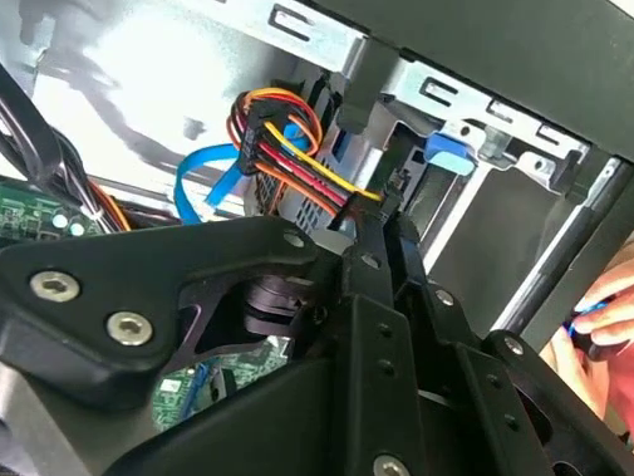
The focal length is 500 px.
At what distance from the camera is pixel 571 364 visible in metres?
0.444

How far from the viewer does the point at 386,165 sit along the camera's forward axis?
0.585ft

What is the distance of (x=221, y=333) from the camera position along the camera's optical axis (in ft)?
0.355

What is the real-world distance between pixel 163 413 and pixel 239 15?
346 mm

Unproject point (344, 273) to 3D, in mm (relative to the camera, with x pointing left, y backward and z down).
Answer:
(-7, -116, 8)

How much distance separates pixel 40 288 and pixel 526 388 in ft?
0.316

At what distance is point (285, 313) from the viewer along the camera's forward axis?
11.6cm

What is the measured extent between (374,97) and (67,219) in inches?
8.65

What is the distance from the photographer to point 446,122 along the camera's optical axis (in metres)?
0.162

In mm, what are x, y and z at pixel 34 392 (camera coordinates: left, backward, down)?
(38, -68, 21)

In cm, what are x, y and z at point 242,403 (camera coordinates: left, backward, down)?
(1.1, -7.4, 2.5)

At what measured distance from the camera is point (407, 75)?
0.141 metres

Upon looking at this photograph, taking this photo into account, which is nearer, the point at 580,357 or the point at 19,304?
the point at 19,304

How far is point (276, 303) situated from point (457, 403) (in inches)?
1.78

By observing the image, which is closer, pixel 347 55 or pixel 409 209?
pixel 347 55

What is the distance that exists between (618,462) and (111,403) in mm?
89

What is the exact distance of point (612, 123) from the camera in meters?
0.159

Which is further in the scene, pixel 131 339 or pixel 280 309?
pixel 280 309

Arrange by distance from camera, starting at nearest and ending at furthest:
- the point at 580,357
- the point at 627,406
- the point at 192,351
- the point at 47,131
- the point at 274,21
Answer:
the point at 192,351, the point at 274,21, the point at 47,131, the point at 580,357, the point at 627,406

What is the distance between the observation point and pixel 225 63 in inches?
11.45

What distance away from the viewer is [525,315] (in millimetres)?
200

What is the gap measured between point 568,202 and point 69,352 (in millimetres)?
186

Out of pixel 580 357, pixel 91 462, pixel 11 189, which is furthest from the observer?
pixel 580 357
